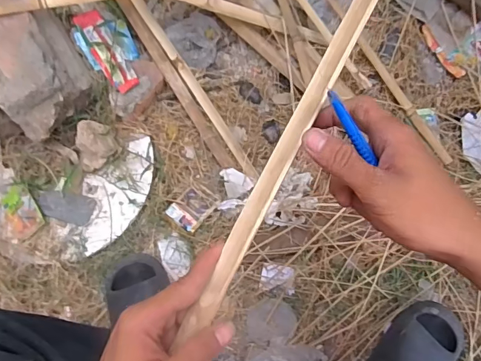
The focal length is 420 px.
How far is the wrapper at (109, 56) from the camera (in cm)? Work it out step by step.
Edge pixels: (84, 11), (136, 86)
Actual size ≈ 19.2 cm
Size in pixels = sqrt((136 - 84)^2 + (86 - 11)^2) = 91 px
Distance from the camera = focal length * actual size / size in pixels = 420 * 19.2 / 91 = 88.6 cm
